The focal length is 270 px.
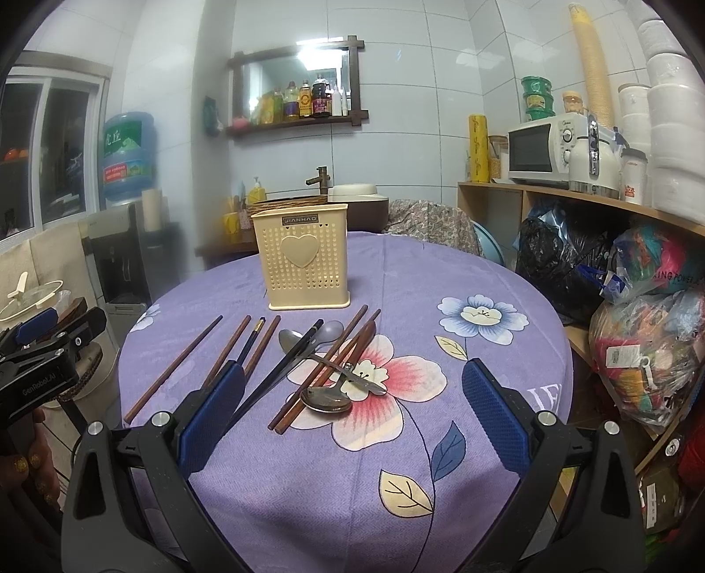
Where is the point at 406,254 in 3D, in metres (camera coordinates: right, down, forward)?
(0.134, -0.075, 0.669)

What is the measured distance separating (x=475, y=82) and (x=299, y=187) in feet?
4.043

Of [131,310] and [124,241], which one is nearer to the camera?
[124,241]

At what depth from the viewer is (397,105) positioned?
1.224 meters

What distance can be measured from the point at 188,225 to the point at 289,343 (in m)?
1.038

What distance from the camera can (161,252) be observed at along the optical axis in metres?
0.913

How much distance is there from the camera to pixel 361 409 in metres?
0.230

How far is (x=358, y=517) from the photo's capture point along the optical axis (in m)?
0.129

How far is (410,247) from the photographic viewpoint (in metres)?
0.720

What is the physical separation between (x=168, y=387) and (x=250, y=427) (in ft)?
0.414

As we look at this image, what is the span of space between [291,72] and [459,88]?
961 millimetres

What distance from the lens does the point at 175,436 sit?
2.18 inches

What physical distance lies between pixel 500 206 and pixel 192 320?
143.4cm

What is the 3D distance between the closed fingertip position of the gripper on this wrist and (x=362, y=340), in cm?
19.8

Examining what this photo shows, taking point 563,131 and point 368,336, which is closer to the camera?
point 368,336

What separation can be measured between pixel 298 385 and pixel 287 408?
3.5 cm

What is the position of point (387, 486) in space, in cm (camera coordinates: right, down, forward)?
(2.4, 14.2, 15.1)

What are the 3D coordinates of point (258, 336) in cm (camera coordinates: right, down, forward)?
(-13.1, 7.1, 35.3)

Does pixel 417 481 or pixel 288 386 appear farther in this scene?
pixel 288 386

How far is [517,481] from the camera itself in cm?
13.4

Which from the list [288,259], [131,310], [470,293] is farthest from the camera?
[131,310]

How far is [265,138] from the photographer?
4.190ft

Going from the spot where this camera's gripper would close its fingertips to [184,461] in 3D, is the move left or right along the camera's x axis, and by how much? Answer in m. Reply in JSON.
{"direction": "left", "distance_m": 0.047}

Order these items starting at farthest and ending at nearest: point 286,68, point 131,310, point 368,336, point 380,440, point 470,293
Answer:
1. point 286,68
2. point 131,310
3. point 470,293
4. point 368,336
5. point 380,440

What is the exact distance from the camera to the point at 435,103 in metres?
1.214

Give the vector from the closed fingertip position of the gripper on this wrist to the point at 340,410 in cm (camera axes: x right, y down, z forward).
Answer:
(-1.2, 7.1, 8.5)

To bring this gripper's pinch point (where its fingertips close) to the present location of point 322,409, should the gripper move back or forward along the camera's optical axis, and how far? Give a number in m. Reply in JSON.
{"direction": "forward", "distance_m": 0.078}
